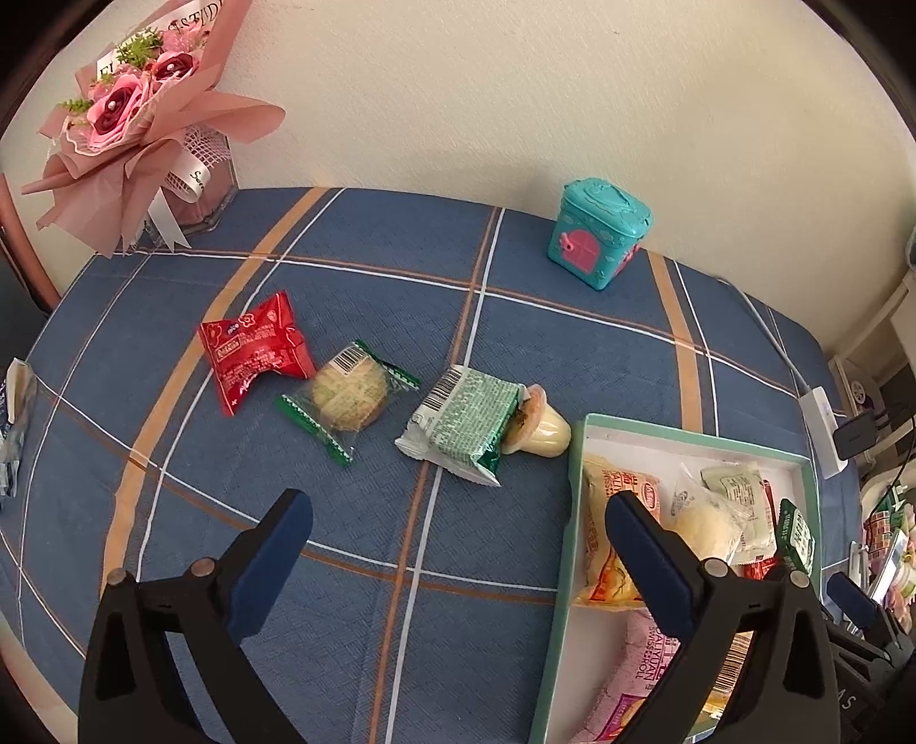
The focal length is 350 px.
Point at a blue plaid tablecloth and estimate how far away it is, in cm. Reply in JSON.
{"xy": [366, 572], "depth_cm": 18.5}
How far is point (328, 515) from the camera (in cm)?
19.8
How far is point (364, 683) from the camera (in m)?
0.149
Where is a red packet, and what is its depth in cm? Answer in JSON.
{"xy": [255, 349], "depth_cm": 20.6}
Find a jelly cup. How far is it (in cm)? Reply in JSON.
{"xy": [544, 431], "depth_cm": 21.1}
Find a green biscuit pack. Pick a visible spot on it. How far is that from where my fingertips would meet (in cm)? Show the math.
Where the fingertips would meet: at (455, 485), depth ≈ 13.1 cm
Green biscuit pack: at (467, 417), depth ≈ 20.7 cm
Ahead = object depth − fingertip depth = 20.7 − 13.1 = 7.6 cm
Right of the fingertips ≈ 0.7 cm
Down from the fingertips ≈ -2.1 cm
Straight-line distance = √(ahead² + right² + down²) = √(7.6² + 0.7² + (-2.1)²) = 7.9 cm
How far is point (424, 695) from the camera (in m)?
0.149
